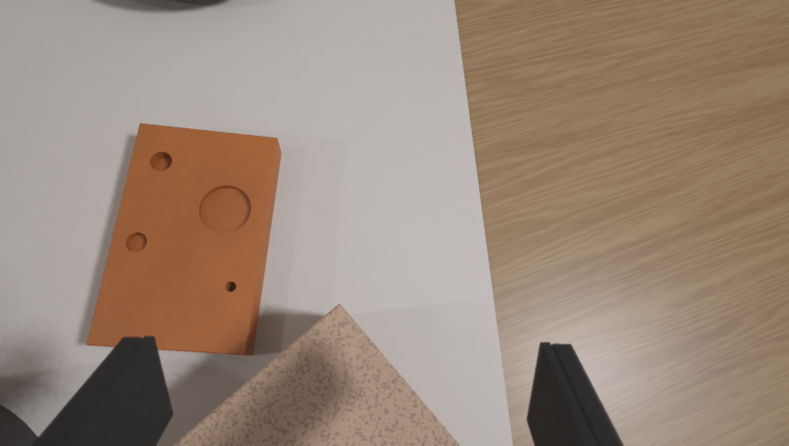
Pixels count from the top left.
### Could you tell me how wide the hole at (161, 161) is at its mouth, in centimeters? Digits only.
1

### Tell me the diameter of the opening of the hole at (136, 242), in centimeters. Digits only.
1

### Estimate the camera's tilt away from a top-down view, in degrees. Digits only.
17

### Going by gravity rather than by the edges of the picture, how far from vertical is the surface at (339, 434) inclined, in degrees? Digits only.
90

